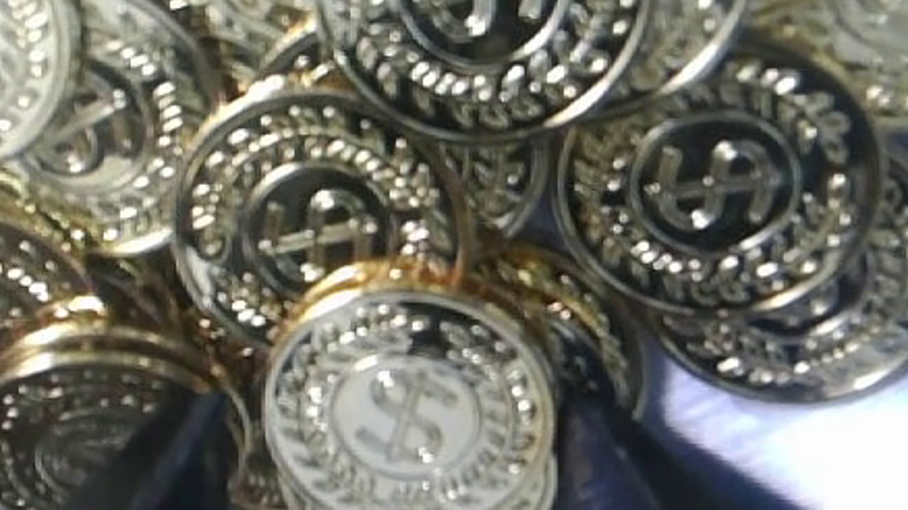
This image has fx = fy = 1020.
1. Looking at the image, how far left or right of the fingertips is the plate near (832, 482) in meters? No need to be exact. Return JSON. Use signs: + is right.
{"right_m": 0.05}
